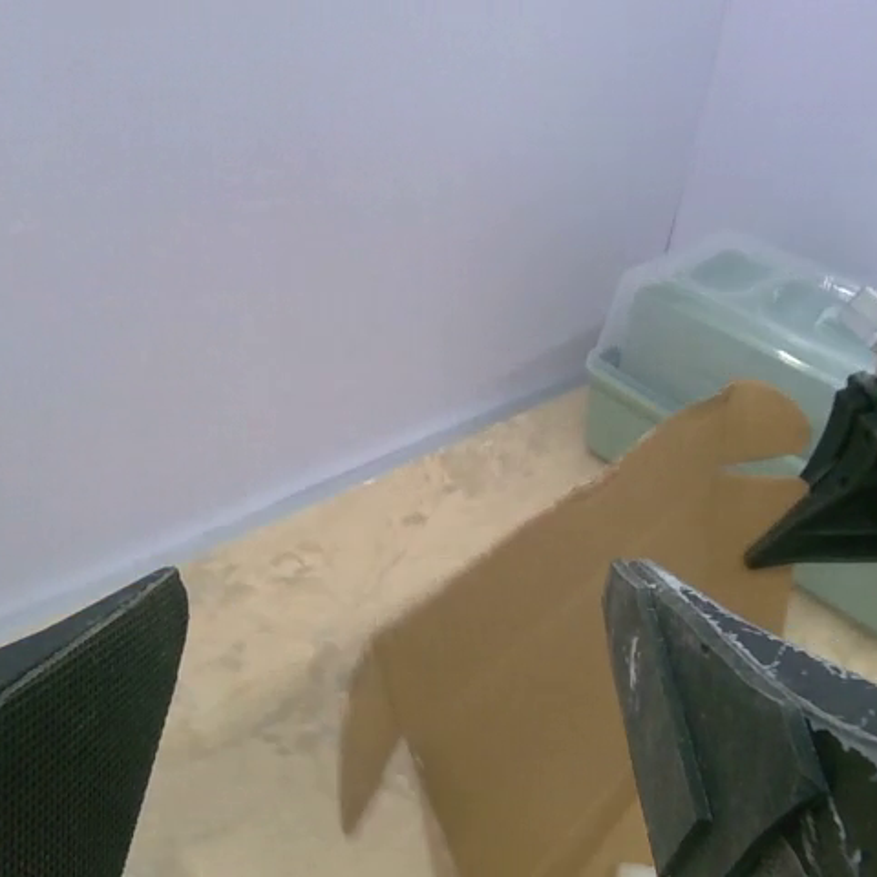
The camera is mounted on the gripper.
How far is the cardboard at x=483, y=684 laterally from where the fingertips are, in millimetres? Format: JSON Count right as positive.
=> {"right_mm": 24}
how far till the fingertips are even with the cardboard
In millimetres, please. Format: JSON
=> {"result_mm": 74}
